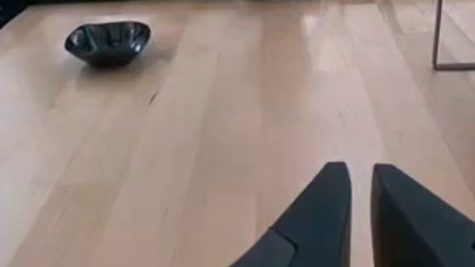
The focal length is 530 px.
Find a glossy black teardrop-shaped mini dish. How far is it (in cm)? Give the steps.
Location: (105, 44)
Edges: (65, 44), (146, 44)
Span in the image = 146 - 65 = 81 px
Physical span: about 8.3 cm
Distance = focal length * physical span / span in the image = 530 * 8.3 / 81 = 54.3 cm
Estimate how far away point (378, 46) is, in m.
0.577
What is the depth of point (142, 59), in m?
0.568
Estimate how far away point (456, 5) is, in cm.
67.9
